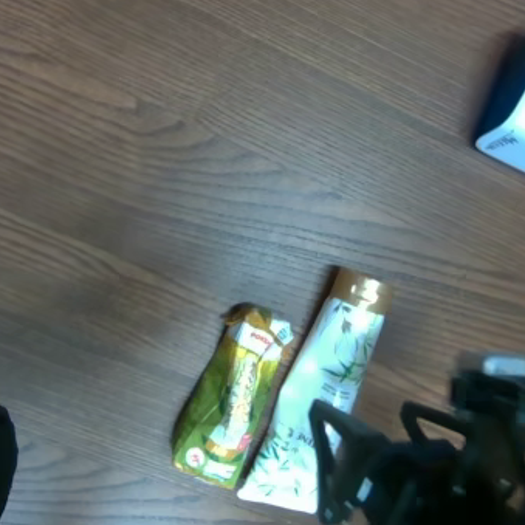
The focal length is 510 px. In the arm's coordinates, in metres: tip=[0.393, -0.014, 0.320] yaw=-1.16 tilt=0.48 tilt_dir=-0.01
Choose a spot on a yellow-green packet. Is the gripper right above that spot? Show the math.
Yellow-green packet: at (222, 412)
Spot straight below the gripper: (186, 290)
Offset right in the image: about 0.025 m
Offset up in the image: about -0.088 m
Image right, in the arm's axes = (cos(yaw), sin(yaw)) = (cos(-1.16), sin(-1.16)) = (0.399, -0.917)
Image up, in the arm's axes = (-sin(yaw), cos(yaw)) = (0.917, 0.399)
Move = offset right * image right + offset up * image up = 0.025 * (0.399, -0.917) + (-0.088) * (0.917, 0.399) = (-0.071, -0.058) m
Goal = tip + move = (0.393, -0.014) + (-0.071, -0.058) = (0.322, -0.072) m
Length of the move = sqrt((-0.071)^2 + (-0.058)^2) = 0.092 m
Lined up (within 0.02 m)? 0.092 >= 0.02, so no
